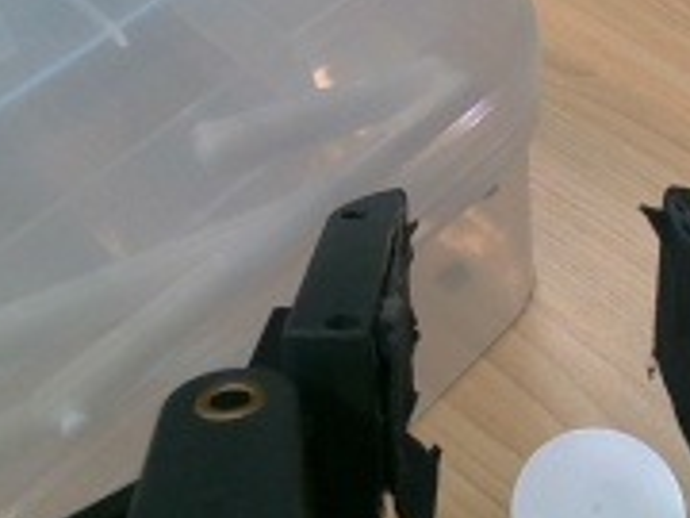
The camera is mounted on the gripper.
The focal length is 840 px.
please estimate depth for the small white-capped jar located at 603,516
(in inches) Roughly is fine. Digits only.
7
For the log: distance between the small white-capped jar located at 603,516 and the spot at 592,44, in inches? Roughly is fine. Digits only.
8
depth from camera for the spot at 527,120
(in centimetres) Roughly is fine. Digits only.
19
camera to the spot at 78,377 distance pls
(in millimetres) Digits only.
157
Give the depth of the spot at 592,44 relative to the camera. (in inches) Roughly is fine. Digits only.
13
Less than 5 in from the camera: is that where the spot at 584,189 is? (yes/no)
No
